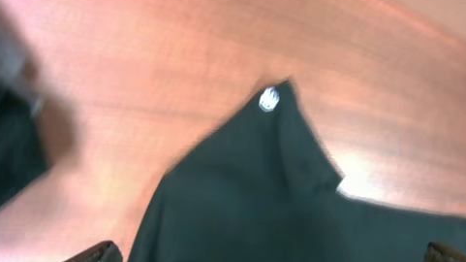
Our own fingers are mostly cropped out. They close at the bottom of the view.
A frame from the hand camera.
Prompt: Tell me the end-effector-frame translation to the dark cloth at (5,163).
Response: 17.4 cm left; 2.7 cm down; 10.5 cm forward

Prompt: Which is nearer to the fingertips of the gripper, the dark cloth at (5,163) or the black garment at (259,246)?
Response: the dark cloth

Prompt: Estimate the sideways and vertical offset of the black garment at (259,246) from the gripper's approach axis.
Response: 1.6 cm left; 17.9 cm down

